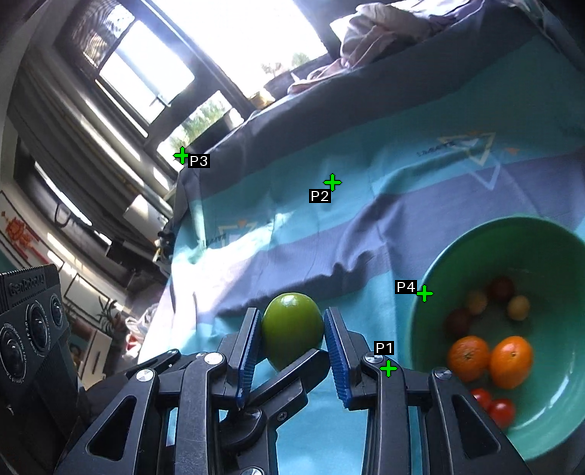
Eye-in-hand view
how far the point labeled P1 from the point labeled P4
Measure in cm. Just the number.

12.7

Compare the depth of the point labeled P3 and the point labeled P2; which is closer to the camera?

point labeled P2

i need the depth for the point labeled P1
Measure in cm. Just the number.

6.8

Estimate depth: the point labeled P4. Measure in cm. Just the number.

17.0

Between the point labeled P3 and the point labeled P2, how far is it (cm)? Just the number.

127.2

